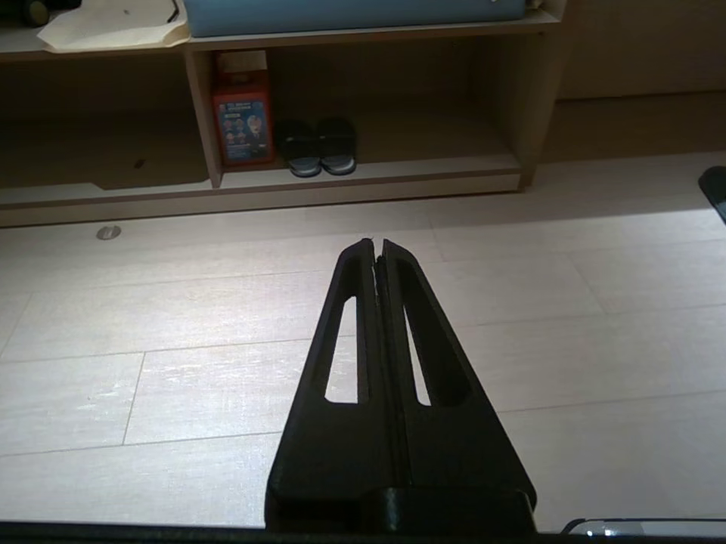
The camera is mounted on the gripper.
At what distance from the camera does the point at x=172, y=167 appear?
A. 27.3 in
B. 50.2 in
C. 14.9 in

B

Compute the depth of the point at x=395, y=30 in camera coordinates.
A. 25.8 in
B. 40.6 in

B

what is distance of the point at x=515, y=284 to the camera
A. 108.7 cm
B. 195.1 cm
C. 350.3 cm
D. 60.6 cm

A

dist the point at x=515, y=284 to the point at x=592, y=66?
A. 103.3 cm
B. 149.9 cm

A

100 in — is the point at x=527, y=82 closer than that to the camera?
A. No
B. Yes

B

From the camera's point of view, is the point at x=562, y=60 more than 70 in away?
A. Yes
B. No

B

